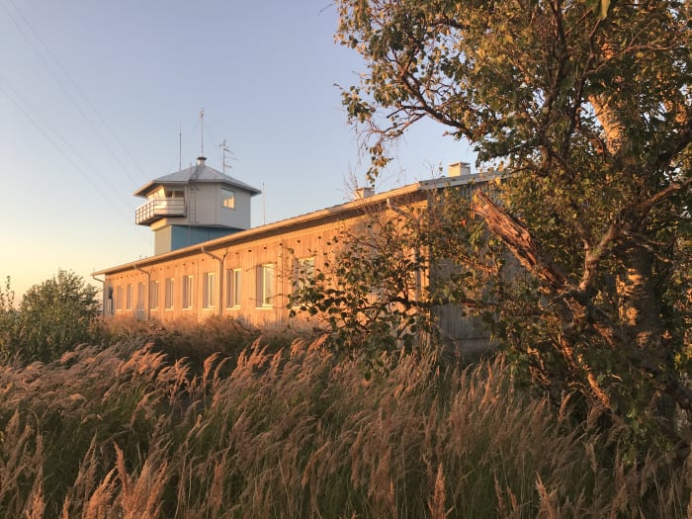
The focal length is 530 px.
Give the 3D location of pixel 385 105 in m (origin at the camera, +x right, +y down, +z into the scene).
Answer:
(0.37, -1.47, 5.06)

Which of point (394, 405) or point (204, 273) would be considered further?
point (204, 273)

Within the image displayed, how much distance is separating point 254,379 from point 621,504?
11.7ft

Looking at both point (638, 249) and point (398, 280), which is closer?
point (638, 249)

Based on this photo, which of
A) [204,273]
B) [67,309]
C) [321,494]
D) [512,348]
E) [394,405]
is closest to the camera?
[321,494]

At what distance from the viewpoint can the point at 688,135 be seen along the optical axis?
10.7 ft

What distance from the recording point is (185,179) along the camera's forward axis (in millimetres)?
37688

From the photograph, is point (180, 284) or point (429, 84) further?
point (180, 284)

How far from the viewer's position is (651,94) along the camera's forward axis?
3.55 metres

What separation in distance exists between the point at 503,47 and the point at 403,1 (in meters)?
1.53

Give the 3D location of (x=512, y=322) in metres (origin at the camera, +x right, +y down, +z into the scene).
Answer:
(1.19, 0.45, 3.80)

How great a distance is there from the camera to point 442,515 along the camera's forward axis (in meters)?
2.26

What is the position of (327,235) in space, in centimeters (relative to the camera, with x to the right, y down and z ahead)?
(-50, -65, 1454)

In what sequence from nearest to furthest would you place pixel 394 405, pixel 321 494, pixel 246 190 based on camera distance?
pixel 321 494, pixel 394 405, pixel 246 190

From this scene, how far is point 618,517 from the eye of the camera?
127 inches

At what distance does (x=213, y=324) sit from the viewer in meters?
15.2

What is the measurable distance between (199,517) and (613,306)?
3423 millimetres

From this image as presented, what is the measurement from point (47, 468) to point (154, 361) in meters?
1.80

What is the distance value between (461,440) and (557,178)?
213 centimetres

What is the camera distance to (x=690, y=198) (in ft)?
10.4

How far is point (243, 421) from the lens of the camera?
389 centimetres

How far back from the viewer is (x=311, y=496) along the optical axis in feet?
8.90

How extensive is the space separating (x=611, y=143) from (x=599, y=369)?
181 cm
